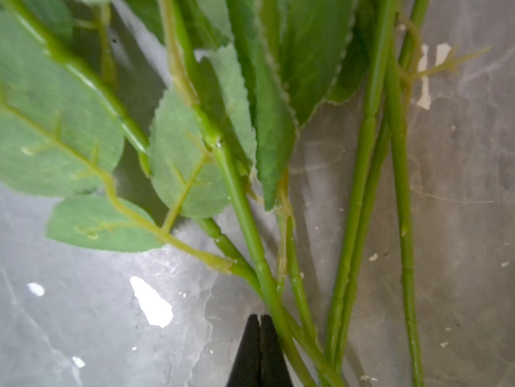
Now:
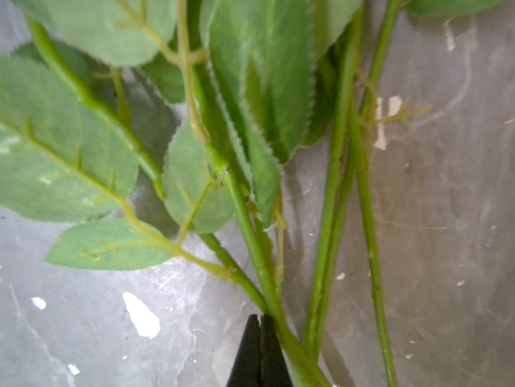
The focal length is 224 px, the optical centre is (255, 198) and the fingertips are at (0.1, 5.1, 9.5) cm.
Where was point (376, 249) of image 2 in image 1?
[411, 226]
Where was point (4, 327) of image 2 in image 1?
out of view
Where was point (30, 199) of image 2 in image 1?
[17, 171]
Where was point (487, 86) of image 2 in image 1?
out of view
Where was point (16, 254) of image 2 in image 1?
[7, 233]
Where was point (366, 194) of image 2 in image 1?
[402, 161]
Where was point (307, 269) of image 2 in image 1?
[336, 250]
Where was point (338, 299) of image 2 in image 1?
[370, 282]
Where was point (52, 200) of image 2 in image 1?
[39, 173]
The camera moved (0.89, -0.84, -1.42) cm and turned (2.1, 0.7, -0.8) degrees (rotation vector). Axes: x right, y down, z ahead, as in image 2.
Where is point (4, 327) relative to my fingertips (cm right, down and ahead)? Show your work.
Match in image 1: out of view, so can't triangulate
Depth by eye ≈ 10.3 cm
Right of the camera ≈ -11.6 cm
Down from the camera ≈ 5.5 cm
Offset = (right, down, depth) − fingertips = (-11.6, 5.5, 10.3) − (0.1, 5.1, 9.5) = (-11.7, 0.4, 0.8) cm
Between the fingers? no
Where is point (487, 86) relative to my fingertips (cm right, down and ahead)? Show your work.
Match in image 1: out of view, so can't triangulate
Depth by eye ≈ 11.3 cm
Right of the camera ≈ 11.7 cm
Down from the camera ≈ -5.3 cm
Offset = (right, down, depth) − fingertips = (11.7, -5.3, 11.3) − (0.1, 5.1, 9.5) = (11.6, -10.4, 1.8) cm
Between the fingers? no
